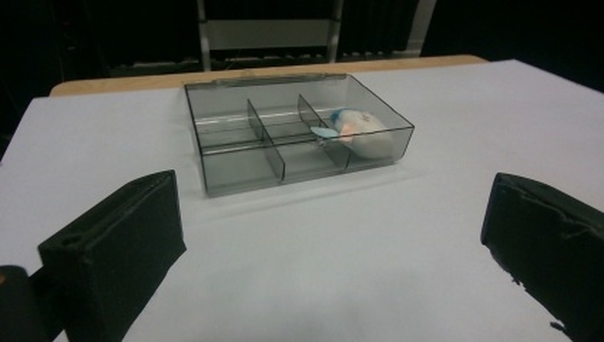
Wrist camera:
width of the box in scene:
19 centimetres
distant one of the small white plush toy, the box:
The small white plush toy
